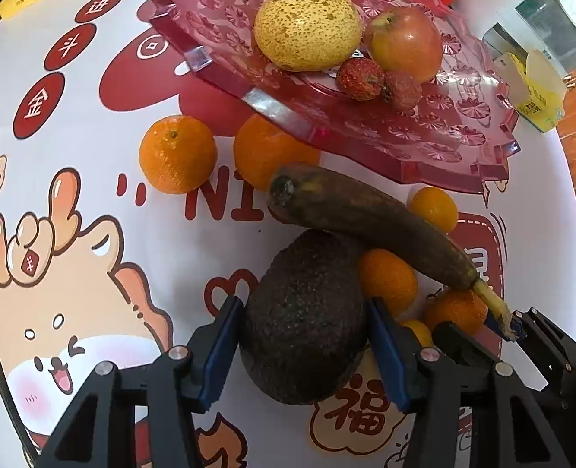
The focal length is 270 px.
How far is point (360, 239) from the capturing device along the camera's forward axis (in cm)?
12.6

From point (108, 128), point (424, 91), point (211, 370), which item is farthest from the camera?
point (424, 91)

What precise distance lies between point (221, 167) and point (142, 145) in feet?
0.159

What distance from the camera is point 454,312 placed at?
12.7cm

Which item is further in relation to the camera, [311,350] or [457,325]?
[457,325]

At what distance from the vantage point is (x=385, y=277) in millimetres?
122

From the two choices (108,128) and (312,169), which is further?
(108,128)

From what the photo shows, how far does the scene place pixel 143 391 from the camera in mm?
65

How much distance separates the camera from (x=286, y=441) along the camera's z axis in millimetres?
127

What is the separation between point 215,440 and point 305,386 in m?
0.085

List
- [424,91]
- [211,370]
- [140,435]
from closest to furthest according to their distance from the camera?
[211,370] < [140,435] < [424,91]

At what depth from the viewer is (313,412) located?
0.135m

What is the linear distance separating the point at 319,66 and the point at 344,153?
3.72 inches

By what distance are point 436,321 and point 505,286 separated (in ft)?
0.453

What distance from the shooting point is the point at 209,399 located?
0.067 m

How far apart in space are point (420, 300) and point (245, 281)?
0.390 ft

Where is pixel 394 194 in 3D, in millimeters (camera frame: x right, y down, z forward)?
(73, -27, 171)

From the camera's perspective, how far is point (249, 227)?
0.144m

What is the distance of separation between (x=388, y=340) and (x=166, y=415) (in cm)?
7.4

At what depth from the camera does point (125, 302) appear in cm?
12.1

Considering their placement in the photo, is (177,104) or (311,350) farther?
(177,104)

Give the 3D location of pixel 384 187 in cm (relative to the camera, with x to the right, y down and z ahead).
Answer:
(6.6, -3.2, 17.0)

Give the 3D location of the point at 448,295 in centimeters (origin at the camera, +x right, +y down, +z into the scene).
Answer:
(9.5, 3.7, 13.4)
